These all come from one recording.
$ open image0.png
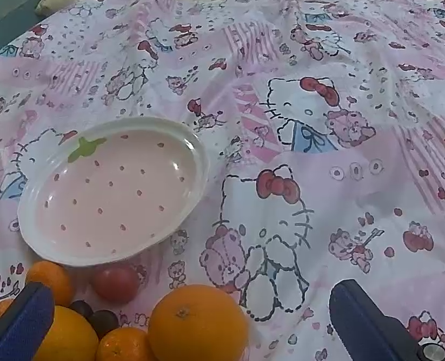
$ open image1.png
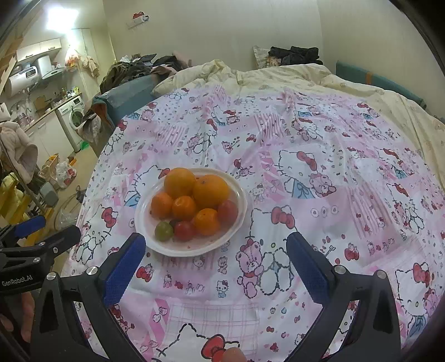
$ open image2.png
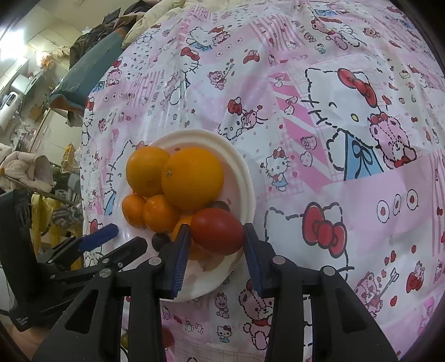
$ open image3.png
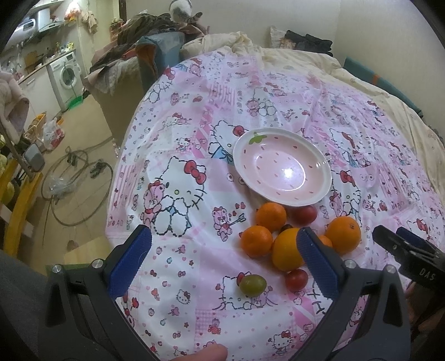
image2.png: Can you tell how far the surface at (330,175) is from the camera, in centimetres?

11.4

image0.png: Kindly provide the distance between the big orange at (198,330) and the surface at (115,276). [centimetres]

9.0

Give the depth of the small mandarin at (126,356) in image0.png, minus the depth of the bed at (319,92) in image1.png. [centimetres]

-53.7

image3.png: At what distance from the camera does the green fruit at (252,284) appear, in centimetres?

17.1

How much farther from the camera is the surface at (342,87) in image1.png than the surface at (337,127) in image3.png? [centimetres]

25.8

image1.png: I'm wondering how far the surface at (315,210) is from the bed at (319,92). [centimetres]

84.0

